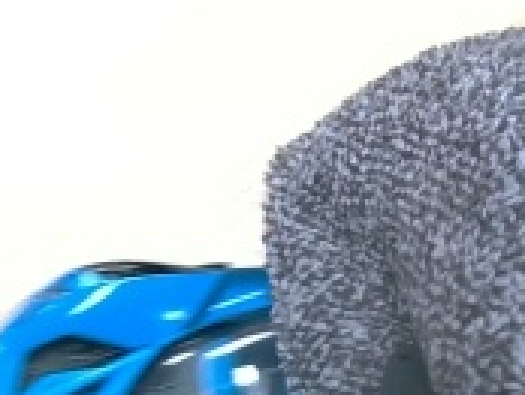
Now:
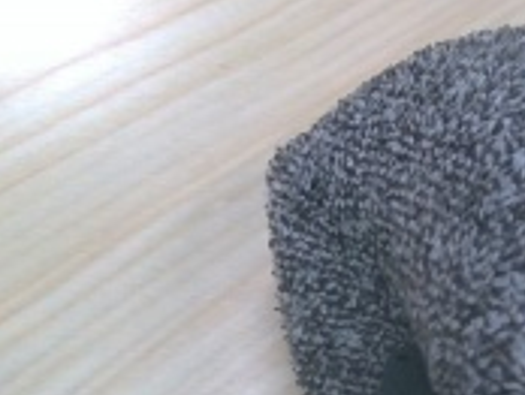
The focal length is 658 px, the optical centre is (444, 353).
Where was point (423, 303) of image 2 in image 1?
moved
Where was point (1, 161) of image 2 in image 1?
out of view
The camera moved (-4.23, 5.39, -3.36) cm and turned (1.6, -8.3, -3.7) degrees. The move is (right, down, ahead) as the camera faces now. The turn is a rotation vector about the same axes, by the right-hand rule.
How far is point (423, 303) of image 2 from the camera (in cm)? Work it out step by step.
Same point in image 1: it moved, so can't triangulate
Depth ≈ 9.1 cm
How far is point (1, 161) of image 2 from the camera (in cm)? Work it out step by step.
Same point in image 1: out of view, so can't triangulate
Depth ≈ 16.2 cm
